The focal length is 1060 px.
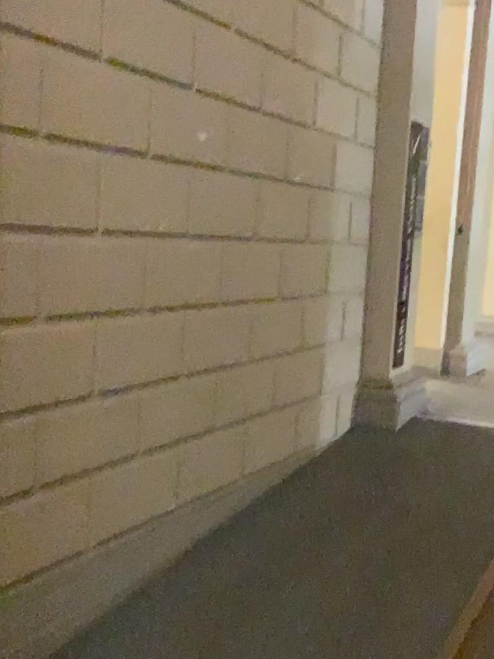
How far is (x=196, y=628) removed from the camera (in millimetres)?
3709

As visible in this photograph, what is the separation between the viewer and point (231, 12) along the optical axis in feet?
14.7

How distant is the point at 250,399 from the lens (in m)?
4.99

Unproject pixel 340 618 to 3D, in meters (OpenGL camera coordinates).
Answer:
(0.34, -1.06, -3.80)

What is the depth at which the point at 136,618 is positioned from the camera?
149 inches

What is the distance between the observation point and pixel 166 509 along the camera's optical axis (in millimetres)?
4278

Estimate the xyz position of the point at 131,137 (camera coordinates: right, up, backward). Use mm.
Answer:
(-398, 668, -3784)

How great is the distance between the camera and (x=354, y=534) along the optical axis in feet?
15.1

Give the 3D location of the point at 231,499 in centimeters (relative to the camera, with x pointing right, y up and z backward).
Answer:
(-7, -79, -487)

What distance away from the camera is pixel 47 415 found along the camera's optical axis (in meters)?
3.44

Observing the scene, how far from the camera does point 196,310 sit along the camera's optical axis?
437 cm

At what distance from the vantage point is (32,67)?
3268 mm
